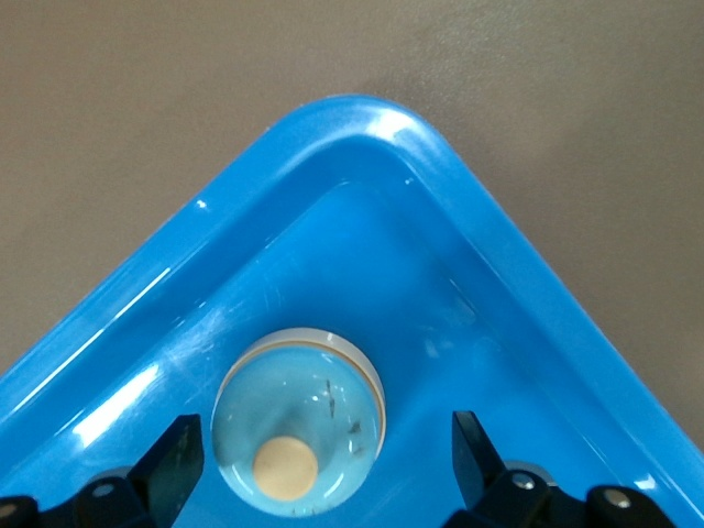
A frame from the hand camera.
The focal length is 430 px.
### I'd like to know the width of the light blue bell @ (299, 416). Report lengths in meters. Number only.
0.058

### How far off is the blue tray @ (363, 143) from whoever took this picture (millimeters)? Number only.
129

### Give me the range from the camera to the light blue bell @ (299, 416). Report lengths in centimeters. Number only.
13.2

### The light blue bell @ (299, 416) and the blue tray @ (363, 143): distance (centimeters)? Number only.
8.6

